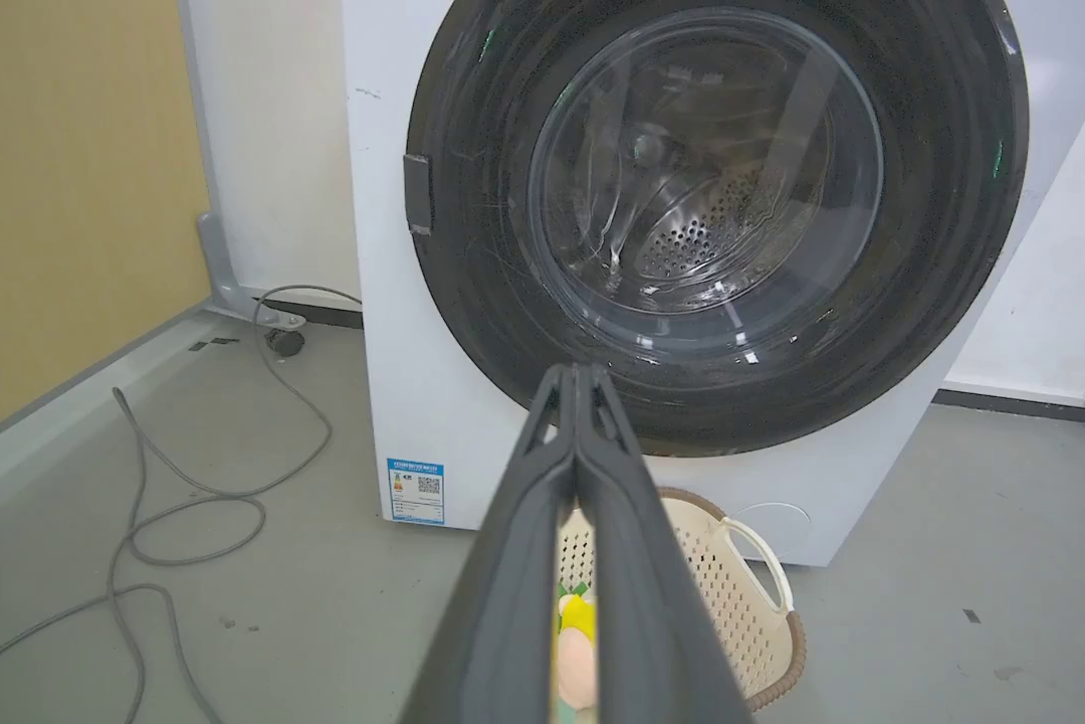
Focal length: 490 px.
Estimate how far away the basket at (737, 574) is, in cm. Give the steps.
True span ~ 21.0 cm
Edges: (707, 501), (787, 690)
Span in the image = sqrt((787 - 707)**2 + (690 - 501)**2) = 205 px
Distance from the camera = focal length * true span / span in the image = 490 * 21.0 / 205 = 50.2 cm
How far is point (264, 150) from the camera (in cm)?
94.4
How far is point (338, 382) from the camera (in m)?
0.952
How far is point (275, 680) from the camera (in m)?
0.505
